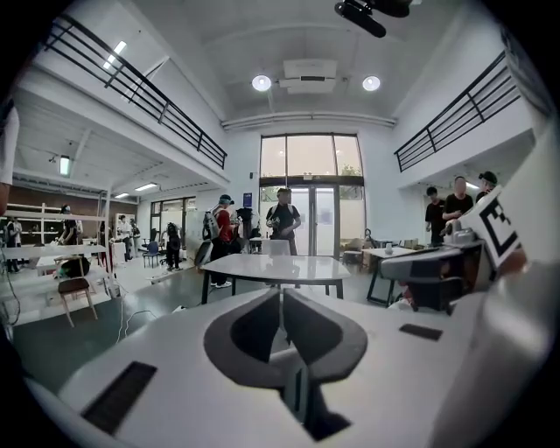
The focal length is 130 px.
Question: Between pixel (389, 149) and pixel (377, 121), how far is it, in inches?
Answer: about 46.6 in

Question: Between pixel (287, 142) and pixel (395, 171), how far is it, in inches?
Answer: about 163.9 in

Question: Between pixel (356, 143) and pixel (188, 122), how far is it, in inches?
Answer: about 225.1 in

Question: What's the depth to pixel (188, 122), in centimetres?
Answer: about 258.1 cm

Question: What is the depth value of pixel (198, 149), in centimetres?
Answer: about 306.9 cm

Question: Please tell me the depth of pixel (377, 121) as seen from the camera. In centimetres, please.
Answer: about 356.3 cm

